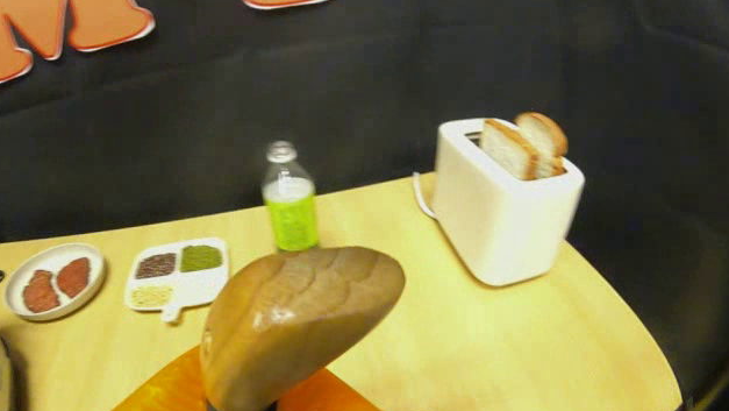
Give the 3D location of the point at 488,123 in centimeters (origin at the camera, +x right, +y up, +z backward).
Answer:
(17.0, 11.2, -46.6)

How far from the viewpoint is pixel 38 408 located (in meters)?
0.261

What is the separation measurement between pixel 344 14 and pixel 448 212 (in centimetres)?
40.2

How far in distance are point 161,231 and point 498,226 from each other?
0.569 meters

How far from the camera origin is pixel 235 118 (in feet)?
2.006

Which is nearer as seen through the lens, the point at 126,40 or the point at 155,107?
the point at 126,40

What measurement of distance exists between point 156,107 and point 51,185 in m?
0.298

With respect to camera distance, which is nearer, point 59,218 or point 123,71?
point 123,71

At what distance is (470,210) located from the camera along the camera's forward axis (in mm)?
475

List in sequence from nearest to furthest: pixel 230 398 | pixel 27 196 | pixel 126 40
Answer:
pixel 230 398
pixel 126 40
pixel 27 196

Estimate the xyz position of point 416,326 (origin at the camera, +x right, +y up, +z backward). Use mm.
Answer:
(70, -158, -421)

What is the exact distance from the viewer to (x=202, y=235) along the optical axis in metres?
0.605

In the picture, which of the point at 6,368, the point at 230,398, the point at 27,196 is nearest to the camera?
the point at 230,398

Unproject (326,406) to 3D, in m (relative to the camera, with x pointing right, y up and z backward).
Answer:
(-0.006, -0.069, -0.099)

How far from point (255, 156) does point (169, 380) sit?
0.610 meters

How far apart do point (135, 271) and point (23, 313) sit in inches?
8.10

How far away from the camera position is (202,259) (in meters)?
0.525

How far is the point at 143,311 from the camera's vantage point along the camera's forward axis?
439 millimetres

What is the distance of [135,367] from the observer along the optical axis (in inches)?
13.87

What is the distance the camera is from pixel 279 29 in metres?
0.548

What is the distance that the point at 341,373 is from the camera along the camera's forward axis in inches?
14.43

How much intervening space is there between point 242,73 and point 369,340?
50.2 centimetres

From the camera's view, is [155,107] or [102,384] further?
[155,107]
